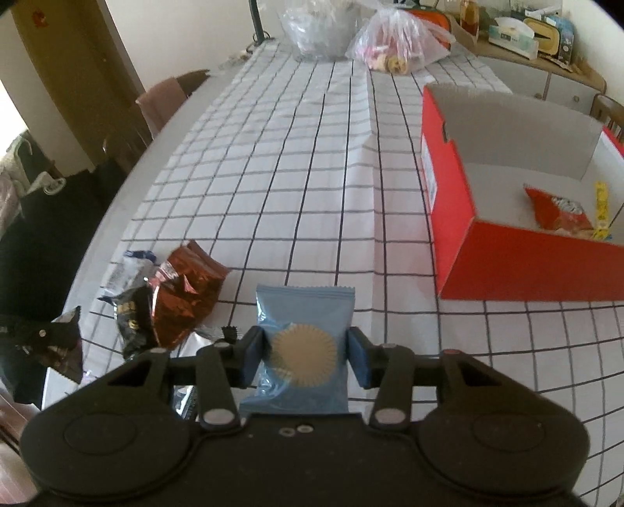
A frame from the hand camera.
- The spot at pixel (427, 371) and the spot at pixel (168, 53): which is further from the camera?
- the spot at pixel (168, 53)
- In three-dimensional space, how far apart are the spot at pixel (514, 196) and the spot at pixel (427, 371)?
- 31.5 cm
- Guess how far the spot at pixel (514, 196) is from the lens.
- 28.0 cm
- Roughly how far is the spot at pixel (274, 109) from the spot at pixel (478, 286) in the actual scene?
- 45.5 cm
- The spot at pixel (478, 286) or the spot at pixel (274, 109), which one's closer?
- the spot at pixel (478, 286)
